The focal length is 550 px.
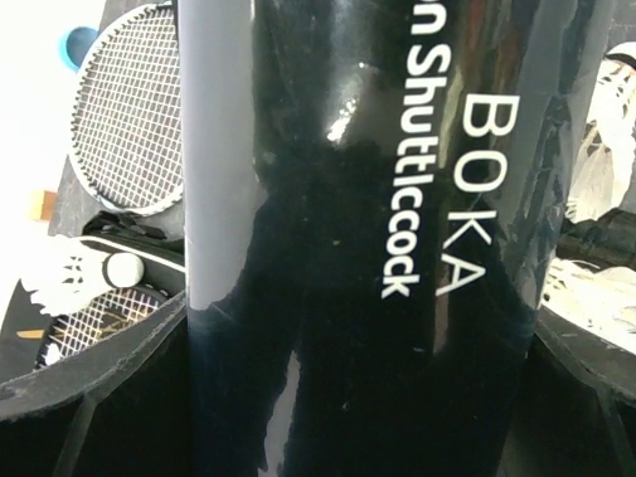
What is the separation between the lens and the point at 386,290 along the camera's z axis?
74 mm

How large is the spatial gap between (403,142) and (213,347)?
1.88 inches

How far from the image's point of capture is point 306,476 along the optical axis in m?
0.088

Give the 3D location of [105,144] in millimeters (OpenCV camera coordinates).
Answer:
(-200, -90, 530)

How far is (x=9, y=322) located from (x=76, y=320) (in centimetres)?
10.1

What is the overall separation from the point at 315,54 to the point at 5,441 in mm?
54

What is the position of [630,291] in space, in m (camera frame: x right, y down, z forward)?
(0.124, 0.021, 0.206)

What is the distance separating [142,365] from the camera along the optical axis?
93 mm

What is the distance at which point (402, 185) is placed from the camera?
68 mm

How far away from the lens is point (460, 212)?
2.77 inches

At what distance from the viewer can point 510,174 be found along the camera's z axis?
0.230 ft

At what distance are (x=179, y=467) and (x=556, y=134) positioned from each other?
9.5 centimetres

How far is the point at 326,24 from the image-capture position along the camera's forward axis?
6.3 cm

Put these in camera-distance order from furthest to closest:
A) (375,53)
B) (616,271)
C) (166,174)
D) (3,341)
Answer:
(3,341), (166,174), (616,271), (375,53)

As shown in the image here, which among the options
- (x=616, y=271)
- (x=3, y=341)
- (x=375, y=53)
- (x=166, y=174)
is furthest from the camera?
(x=3, y=341)

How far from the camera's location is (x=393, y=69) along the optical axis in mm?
63

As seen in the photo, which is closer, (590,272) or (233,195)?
(233,195)

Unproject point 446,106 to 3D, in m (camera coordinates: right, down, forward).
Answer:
(0.016, -0.016, 0.065)

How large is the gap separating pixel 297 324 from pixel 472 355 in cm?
2.7

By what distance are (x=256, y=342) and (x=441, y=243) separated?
0.104ft

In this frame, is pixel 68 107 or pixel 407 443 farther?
pixel 68 107

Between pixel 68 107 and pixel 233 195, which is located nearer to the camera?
pixel 233 195

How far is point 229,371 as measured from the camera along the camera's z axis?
0.089m
